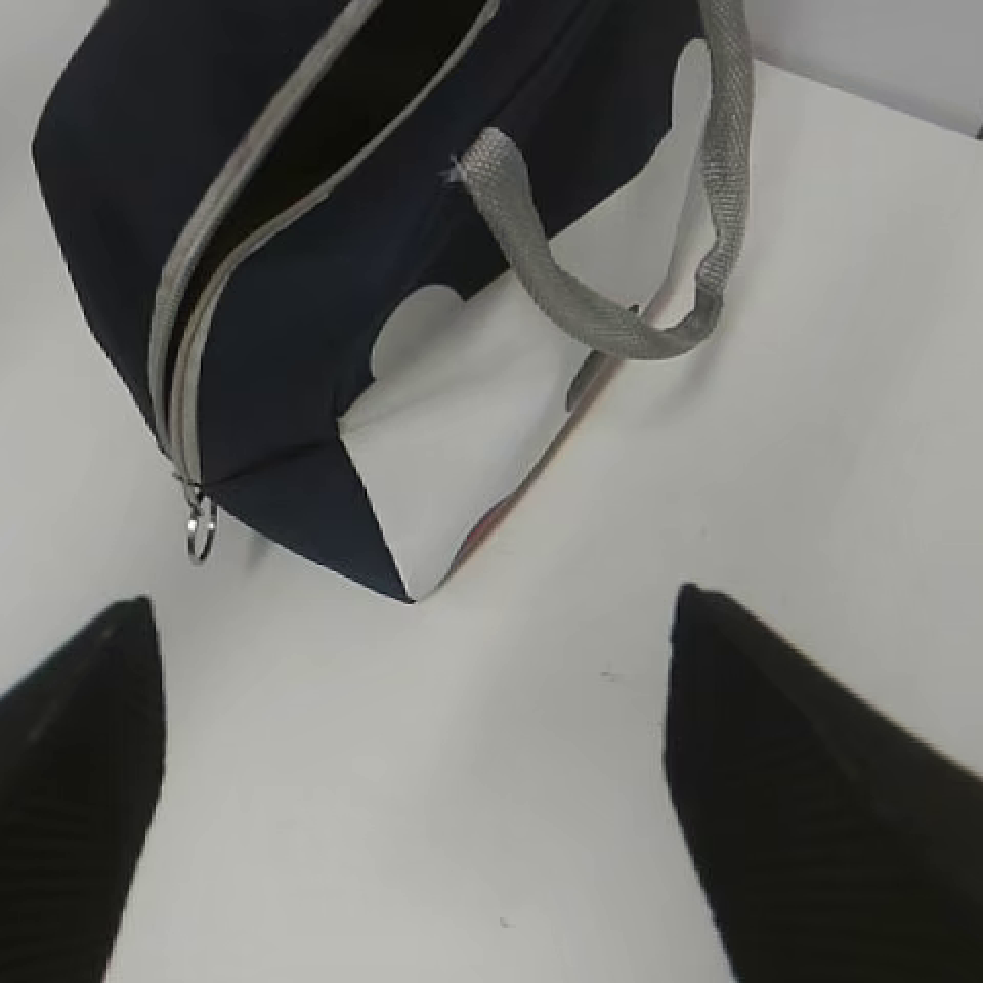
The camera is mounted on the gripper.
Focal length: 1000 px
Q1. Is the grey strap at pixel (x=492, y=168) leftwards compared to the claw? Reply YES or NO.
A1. NO.

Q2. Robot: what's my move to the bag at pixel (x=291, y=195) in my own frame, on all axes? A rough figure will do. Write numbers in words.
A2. Left by three centimetres; up by three centimetres; forward by fifteen centimetres.

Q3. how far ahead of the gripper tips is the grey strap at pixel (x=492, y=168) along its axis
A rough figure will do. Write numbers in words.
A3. Fourteen centimetres.

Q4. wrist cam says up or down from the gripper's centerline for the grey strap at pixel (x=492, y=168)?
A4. Up.

